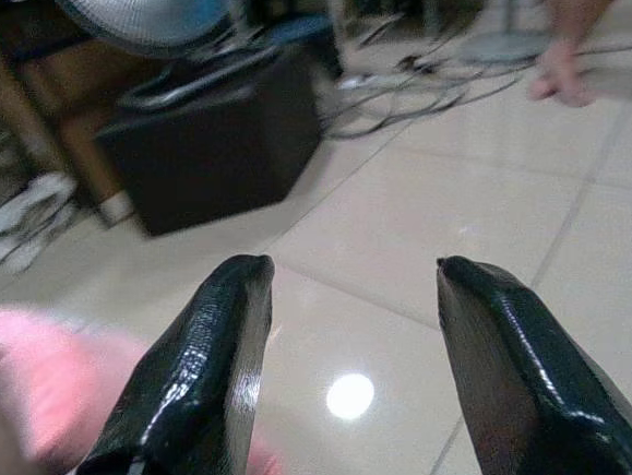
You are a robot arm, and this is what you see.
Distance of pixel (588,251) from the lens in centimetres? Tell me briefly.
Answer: That's 82 cm.
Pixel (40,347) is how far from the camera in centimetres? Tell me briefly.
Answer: It's about 40 cm away.
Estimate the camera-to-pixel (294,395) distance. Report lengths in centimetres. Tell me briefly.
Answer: About 71 cm.
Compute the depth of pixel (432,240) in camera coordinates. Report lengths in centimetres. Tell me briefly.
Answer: Looks like 91 cm.
